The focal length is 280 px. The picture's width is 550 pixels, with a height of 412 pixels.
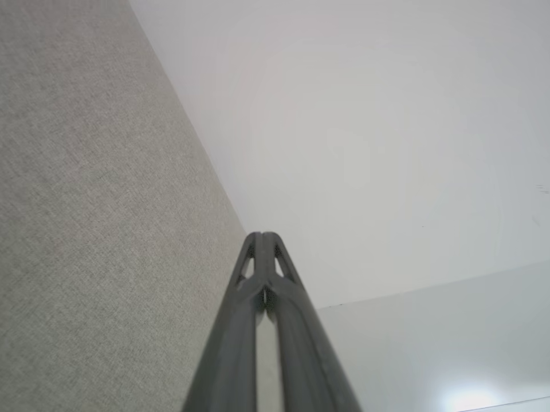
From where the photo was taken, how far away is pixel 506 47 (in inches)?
17.55

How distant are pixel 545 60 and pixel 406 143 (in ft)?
0.817

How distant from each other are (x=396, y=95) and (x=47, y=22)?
0.529 m

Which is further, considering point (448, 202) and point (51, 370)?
point (448, 202)

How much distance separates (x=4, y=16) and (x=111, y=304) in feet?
0.639

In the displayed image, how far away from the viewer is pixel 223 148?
23.89 inches

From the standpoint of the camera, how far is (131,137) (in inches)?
9.43

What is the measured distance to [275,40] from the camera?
493mm

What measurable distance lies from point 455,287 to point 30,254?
2.927 feet

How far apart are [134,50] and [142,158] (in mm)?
135

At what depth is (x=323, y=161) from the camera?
0.617 meters

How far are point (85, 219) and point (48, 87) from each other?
0.092 metres

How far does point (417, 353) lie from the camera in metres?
0.810

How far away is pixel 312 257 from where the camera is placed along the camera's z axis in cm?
77.1

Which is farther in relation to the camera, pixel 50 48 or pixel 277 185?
pixel 277 185

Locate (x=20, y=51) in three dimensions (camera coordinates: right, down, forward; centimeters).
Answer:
(-16.0, -9.7, 16.0)

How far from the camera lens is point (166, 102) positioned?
0.316 metres

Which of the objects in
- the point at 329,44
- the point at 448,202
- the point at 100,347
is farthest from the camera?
the point at 448,202

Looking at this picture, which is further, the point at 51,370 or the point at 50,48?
the point at 50,48

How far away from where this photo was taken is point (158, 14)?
0.471 meters

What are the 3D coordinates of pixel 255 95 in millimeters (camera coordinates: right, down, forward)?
(-38, -218, 546)

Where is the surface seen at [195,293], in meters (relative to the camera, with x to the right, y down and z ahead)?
(-0.075, 0.082, 0.264)

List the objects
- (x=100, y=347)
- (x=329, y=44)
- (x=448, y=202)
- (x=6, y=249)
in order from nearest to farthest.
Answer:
(x=6, y=249) → (x=100, y=347) → (x=329, y=44) → (x=448, y=202)
